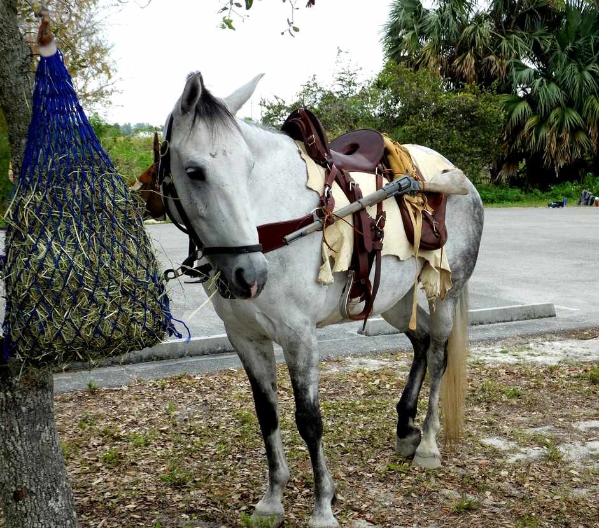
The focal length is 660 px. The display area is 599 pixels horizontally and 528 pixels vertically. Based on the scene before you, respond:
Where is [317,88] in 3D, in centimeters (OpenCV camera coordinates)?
(63, -624, 2331)

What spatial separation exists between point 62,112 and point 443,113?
2161cm

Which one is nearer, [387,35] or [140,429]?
[140,429]

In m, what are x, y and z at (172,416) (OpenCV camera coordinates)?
(-0.91, 1.09, 4.67)

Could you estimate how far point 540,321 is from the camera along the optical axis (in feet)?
24.3

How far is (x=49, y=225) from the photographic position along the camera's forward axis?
7.16 feet

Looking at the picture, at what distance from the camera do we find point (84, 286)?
2162 millimetres

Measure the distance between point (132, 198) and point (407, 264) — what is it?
65.6 inches

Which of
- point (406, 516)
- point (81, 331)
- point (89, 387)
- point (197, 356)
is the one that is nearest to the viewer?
point (81, 331)

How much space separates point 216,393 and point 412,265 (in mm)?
2236

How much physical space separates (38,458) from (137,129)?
8.26ft

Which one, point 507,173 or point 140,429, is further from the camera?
point 507,173

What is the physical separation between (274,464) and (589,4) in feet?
80.8

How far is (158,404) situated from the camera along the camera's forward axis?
4.92m

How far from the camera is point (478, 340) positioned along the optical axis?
21.9ft

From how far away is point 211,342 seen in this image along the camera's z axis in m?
6.23

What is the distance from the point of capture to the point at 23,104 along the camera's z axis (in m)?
2.54

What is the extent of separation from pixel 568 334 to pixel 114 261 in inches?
226

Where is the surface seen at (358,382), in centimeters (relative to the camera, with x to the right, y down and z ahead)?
(48, 97, 536)

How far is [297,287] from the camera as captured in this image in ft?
9.62

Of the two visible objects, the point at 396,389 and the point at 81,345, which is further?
the point at 396,389

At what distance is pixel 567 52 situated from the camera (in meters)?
23.5

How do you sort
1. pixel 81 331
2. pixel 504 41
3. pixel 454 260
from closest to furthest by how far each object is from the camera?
pixel 81 331 < pixel 454 260 < pixel 504 41
